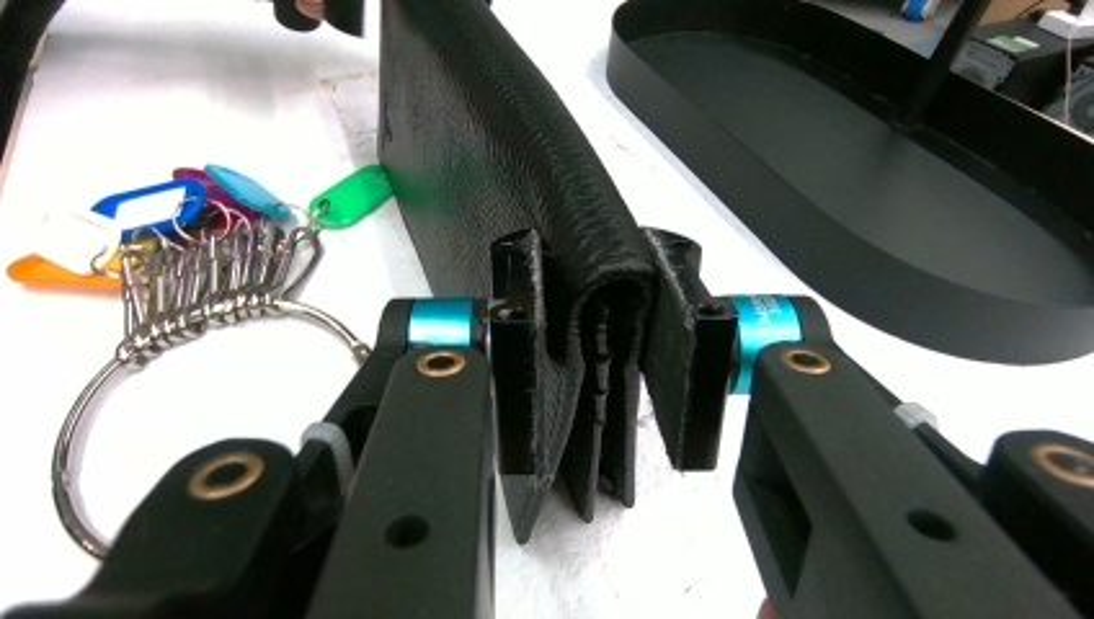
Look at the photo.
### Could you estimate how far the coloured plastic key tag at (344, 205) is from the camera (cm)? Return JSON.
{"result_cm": 22.3}

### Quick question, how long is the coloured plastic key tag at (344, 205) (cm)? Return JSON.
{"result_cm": 3.4}

